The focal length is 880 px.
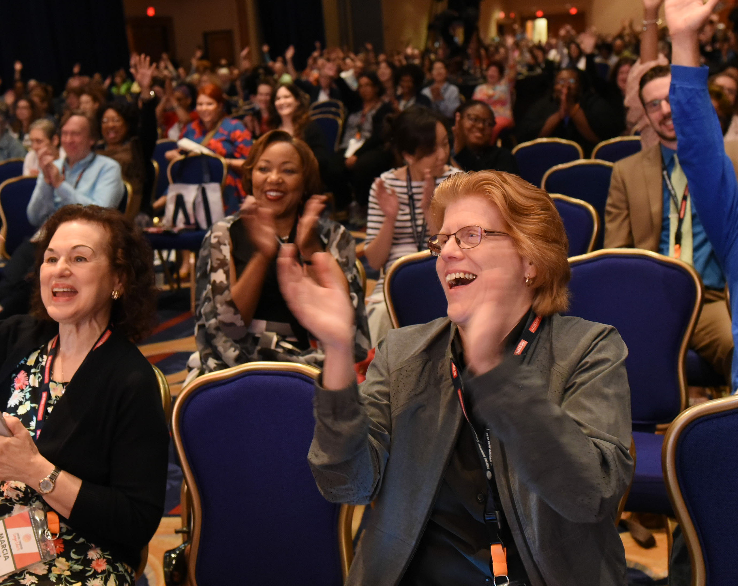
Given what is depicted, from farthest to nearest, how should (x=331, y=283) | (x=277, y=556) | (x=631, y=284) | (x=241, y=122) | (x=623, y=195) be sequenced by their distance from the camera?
(x=241, y=122) > (x=623, y=195) > (x=631, y=284) > (x=277, y=556) > (x=331, y=283)

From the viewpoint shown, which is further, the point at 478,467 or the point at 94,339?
the point at 94,339

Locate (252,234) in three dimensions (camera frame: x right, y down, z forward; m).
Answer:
(-0.30, -0.15, 2.26)

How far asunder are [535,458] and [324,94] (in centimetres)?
914

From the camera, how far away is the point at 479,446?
146 cm

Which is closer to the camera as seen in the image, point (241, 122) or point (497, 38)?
point (241, 122)

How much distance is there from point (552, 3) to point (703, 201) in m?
25.6

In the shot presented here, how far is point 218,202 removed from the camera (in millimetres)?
5396

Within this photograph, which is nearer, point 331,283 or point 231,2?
point 331,283

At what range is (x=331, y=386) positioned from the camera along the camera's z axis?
1.34m

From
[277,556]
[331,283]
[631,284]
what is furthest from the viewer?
[631,284]

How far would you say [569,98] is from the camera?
6.12 metres

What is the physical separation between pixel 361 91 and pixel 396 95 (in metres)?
0.42

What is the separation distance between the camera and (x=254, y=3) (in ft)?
56.7

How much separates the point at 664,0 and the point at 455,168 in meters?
1.33

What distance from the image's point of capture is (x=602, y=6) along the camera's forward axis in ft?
84.3

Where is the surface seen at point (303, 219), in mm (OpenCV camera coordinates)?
(-150, -167, 2008)

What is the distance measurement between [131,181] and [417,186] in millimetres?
2726

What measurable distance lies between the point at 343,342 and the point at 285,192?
1597mm

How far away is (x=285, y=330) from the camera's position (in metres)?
2.75

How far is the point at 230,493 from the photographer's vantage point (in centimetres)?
195

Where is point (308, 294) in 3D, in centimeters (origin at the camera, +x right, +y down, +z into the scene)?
(-9, 0, 134)

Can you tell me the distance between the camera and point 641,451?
2350mm
